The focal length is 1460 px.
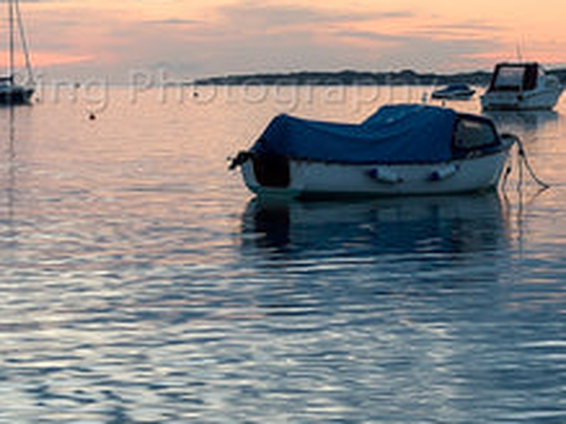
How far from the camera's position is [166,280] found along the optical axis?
107 feet

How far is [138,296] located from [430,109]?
2561cm

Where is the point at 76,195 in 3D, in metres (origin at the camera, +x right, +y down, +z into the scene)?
(-8.19, -0.65, 57.75)

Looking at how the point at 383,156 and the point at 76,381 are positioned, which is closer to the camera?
the point at 76,381

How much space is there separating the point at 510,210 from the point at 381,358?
29.4 meters

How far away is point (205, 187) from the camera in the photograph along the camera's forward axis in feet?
205

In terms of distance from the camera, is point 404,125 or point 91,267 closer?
point 91,267

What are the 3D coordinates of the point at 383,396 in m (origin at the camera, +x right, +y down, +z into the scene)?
(1.34, 2.48, 20.11)

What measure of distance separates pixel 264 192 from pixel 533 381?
30931mm

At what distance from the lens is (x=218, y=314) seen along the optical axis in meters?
27.6

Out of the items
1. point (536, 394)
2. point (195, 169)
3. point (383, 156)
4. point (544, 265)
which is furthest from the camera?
point (195, 169)

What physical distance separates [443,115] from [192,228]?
12.6 m

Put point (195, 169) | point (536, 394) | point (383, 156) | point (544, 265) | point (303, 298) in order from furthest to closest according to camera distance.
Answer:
point (195, 169), point (383, 156), point (544, 265), point (303, 298), point (536, 394)

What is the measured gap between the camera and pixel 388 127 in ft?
173

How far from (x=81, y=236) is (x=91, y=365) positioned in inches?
803

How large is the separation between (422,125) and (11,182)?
21.1 m

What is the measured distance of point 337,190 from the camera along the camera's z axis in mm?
51805

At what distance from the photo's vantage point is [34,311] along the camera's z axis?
90.8ft

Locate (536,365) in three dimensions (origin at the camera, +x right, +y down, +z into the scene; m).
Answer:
(3.78, 2.30, 22.73)

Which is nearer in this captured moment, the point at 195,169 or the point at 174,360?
the point at 174,360

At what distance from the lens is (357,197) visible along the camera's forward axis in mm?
53347

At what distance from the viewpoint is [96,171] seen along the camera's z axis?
7335 cm

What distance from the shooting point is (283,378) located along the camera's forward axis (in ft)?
69.4
